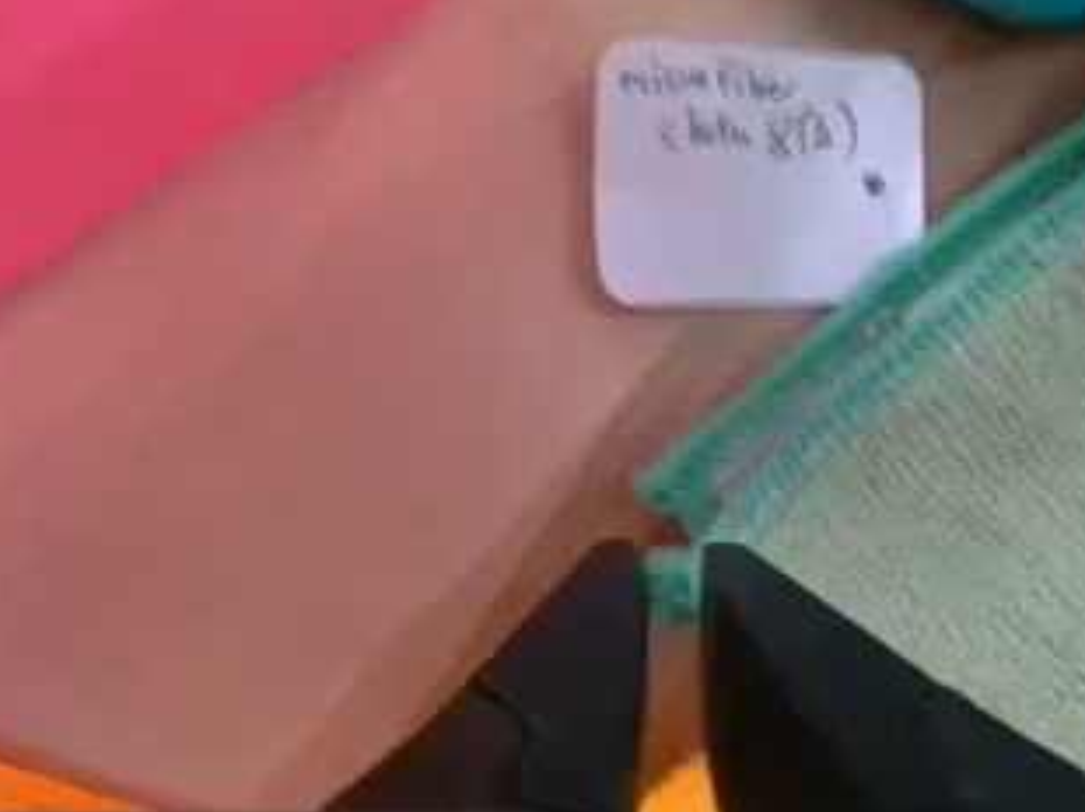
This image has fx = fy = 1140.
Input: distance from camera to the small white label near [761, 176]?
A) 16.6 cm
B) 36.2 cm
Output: A) 16.6 cm
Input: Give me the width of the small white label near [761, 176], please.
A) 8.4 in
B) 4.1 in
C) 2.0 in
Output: C) 2.0 in
